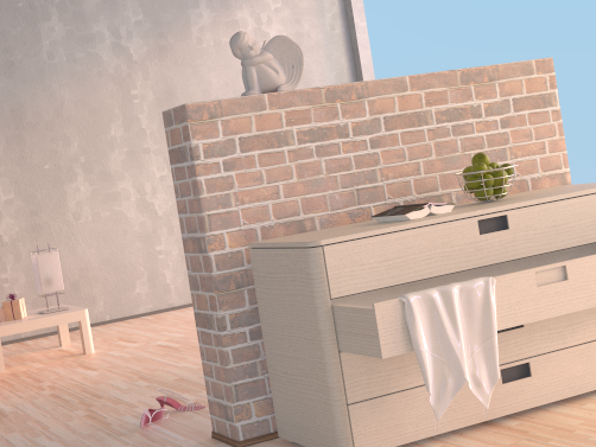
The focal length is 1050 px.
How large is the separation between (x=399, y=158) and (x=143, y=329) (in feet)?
10.3

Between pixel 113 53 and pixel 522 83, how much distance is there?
12.3 ft

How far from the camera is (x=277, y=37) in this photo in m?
3.36

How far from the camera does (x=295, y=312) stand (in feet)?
9.74

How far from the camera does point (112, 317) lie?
6796mm

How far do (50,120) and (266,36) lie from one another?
168 centimetres

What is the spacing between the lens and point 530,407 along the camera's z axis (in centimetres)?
314

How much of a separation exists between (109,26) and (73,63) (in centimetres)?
36

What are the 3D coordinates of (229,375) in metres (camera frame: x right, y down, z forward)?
(-0.21, 0.46, 3.19)

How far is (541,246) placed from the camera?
10.4 ft

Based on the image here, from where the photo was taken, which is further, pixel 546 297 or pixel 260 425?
pixel 260 425

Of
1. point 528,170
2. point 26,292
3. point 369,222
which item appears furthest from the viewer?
point 26,292

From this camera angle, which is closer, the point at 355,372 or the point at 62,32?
the point at 355,372

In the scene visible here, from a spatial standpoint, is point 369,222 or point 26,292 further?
point 26,292

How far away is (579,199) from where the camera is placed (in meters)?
3.25

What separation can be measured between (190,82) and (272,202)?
156 inches

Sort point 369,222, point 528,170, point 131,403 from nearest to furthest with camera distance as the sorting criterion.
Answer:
point 369,222 → point 528,170 → point 131,403

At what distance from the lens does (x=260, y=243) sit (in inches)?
122

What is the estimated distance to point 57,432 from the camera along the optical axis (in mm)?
3765

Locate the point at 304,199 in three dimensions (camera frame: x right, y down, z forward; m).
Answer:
(0.02, -0.07, 3.33)

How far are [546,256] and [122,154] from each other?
4023 millimetres

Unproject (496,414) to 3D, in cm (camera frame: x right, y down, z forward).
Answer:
(56, 54, 308)

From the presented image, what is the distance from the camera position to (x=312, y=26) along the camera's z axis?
755 cm
